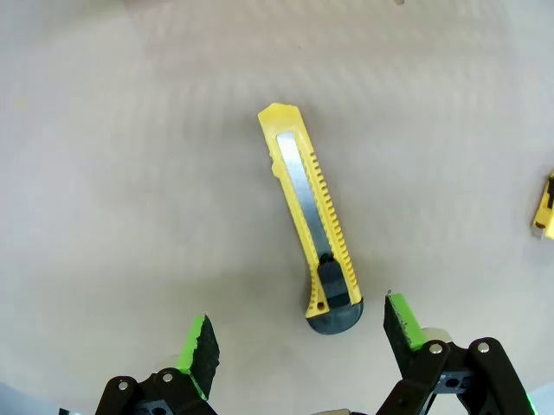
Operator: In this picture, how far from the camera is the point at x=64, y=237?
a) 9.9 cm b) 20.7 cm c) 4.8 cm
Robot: b
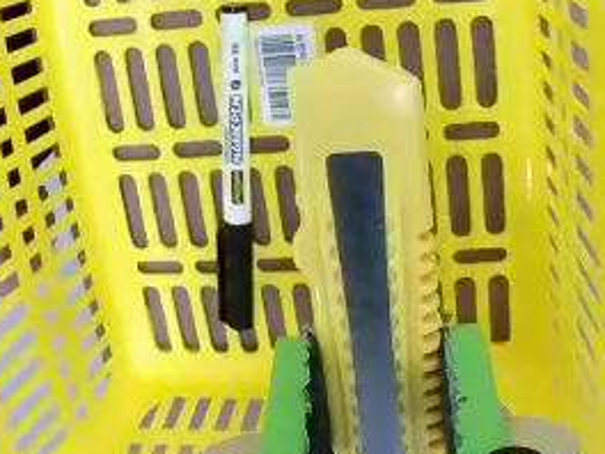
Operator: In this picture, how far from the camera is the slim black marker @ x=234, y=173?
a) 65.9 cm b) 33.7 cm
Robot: b
